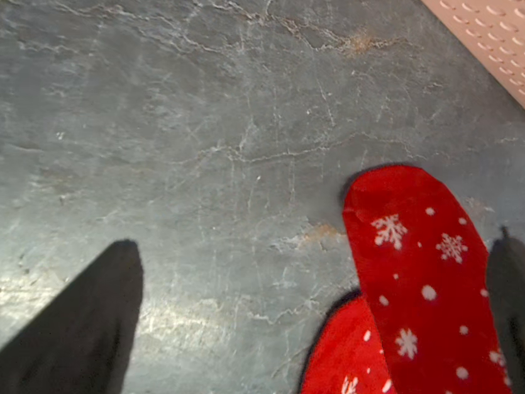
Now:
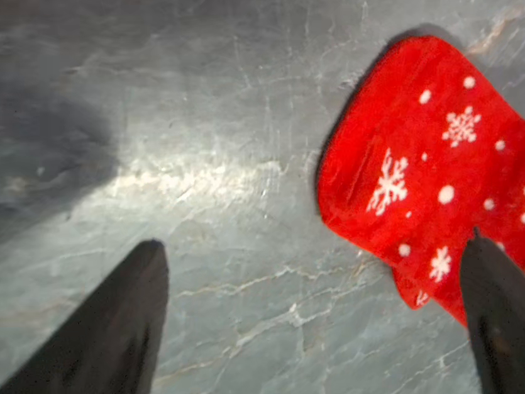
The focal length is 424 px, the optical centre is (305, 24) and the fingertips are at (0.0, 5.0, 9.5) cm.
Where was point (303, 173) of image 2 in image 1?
[234, 312]
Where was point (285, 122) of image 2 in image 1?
[225, 269]
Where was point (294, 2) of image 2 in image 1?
[242, 186]
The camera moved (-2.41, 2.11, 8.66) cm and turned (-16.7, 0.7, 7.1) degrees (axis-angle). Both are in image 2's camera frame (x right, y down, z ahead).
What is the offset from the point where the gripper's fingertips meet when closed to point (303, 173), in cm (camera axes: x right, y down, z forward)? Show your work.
Same point in image 1: (234, 312)
Lens distortion: small, but non-square pixels can throw off triangulation
Depth by eye ≈ 14.9 cm
Right of the camera ≈ -0.1 cm
Down from the camera ≈ 4.9 cm
From the fingertips = (right, down, depth) - fingertips = (-0.1, 4.9, 14.9) - (0.0, 5.0, 9.5) = (-0.1, -0.1, 5.4) cm
Would closing now pinch that exact spot? no
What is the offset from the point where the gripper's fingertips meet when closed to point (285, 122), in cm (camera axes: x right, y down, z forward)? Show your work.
Same point in image 1: (225, 269)
Lens distortion: small
Without the rotation = (225, 269) rotated by (16.7, -0.7, -7.1) degrees = (249, 132)
Disparity in x = 249 - 285 = -36 px
Pixels from centre = 249 - 305 = -56 px
Depth = (focal length * move right - pixels from centre * move ahead) / disparity = (424 * (-2.41) - (-56) * 8.66) / (-36) = (-1021.84 - (-484.96)) / (-36) = -536.88 / (-36) = 14.9 cm
Right of the camera ≈ -0.7 cm
Down from the camera ≈ 3.2 cm
From the fingertips = (right, down, depth) - fingertips = (-0.7, 3.2, 14.9) - (0.0, 5.0, 9.5) = (-0.7, -1.8, 5.4) cm
Would closing now pinch that exact spot? no
